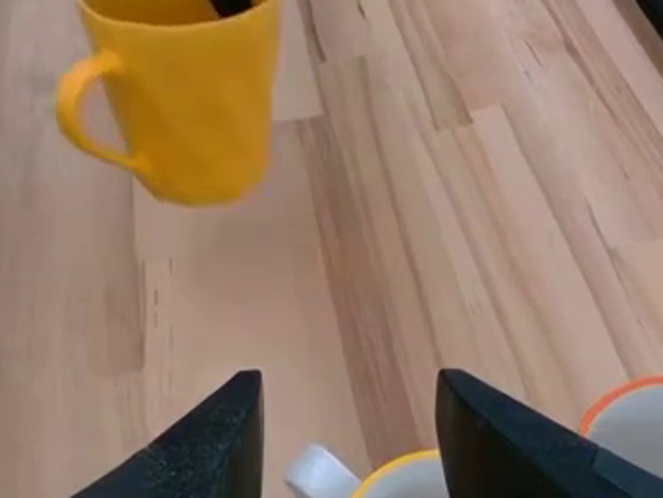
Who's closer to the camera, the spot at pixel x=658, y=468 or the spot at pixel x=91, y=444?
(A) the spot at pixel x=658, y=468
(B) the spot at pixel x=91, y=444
A
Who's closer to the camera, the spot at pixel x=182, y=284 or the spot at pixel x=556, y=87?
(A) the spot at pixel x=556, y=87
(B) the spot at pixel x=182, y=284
B
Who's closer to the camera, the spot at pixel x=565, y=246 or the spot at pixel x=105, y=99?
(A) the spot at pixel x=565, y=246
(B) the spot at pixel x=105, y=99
A
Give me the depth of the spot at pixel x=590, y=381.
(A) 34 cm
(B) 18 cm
A
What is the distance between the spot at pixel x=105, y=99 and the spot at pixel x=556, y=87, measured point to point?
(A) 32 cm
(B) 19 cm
A
